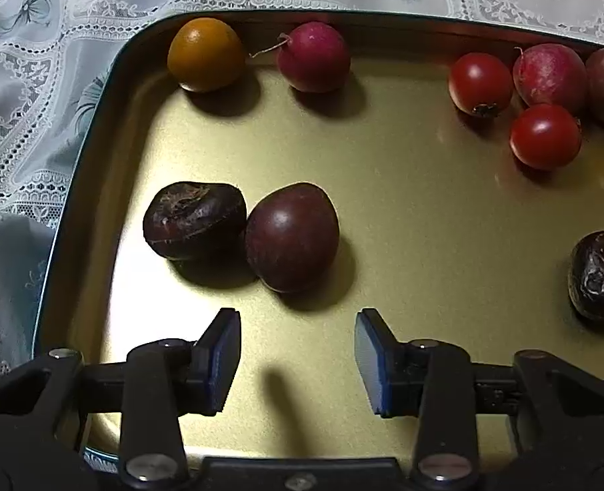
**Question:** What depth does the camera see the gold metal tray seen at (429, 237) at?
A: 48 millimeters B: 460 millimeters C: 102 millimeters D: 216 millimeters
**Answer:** D

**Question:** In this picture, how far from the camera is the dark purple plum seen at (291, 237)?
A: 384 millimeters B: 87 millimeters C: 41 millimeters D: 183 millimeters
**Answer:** D

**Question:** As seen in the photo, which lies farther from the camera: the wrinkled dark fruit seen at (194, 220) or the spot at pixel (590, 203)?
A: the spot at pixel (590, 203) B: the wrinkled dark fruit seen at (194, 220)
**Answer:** A

